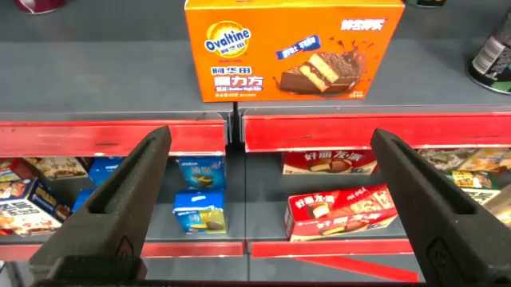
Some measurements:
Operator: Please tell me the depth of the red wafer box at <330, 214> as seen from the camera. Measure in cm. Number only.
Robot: 53.4
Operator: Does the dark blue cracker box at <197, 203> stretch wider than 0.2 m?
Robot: No
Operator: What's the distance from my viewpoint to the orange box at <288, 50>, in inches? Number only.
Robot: 9.6
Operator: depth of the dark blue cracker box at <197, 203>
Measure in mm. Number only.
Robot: 529
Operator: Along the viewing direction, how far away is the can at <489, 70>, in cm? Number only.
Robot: 28.7
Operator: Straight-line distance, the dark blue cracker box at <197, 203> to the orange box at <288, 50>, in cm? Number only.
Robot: 38.3
